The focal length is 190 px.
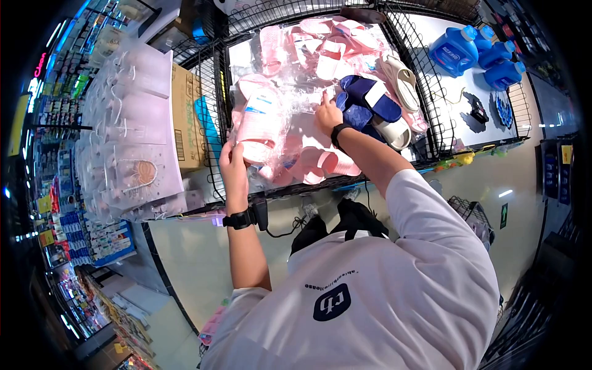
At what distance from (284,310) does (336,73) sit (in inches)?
28.26

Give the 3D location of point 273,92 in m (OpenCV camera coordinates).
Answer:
(-0.062, -0.250, 0.474)

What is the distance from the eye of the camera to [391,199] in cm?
29.5

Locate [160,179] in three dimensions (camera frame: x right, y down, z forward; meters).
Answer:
(-0.412, -0.011, 0.470)

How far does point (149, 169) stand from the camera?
1.373 feet

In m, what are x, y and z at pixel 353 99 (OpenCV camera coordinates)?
(0.194, -0.284, 0.579)

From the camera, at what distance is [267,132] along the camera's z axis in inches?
15.83

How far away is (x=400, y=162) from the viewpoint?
12.38 inches

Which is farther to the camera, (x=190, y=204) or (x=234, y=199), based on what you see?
(x=190, y=204)

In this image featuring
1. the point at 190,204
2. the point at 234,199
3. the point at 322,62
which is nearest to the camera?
the point at 234,199

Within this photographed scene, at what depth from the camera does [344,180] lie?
2.387ft

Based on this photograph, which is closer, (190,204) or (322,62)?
(322,62)

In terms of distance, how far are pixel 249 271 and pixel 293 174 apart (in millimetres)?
399

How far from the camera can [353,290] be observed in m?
0.225

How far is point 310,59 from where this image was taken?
1.907ft

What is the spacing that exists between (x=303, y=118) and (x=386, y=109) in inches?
12.76

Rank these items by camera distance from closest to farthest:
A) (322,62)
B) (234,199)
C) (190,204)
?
(234,199), (322,62), (190,204)

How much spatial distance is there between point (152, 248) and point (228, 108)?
7.970ft

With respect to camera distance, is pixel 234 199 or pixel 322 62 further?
pixel 322 62

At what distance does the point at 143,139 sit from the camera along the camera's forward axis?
1.386 ft

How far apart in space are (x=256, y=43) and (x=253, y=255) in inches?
33.77

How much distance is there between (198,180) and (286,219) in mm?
864

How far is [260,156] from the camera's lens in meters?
0.396
